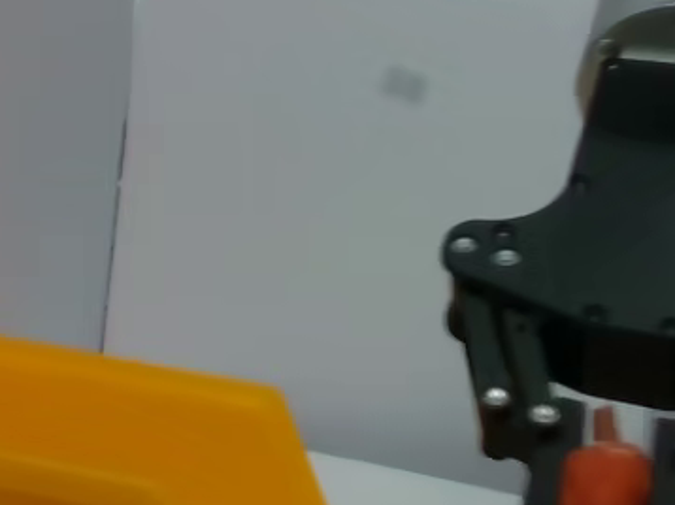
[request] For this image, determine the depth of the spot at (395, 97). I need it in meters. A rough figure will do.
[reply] 0.81
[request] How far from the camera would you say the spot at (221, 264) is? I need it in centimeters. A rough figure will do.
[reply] 85
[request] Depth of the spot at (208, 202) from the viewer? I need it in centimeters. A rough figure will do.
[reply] 84
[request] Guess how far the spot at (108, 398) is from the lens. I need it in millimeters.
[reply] 489
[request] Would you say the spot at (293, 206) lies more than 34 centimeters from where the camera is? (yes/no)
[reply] Yes
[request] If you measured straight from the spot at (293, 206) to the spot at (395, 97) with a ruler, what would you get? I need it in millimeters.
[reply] 108
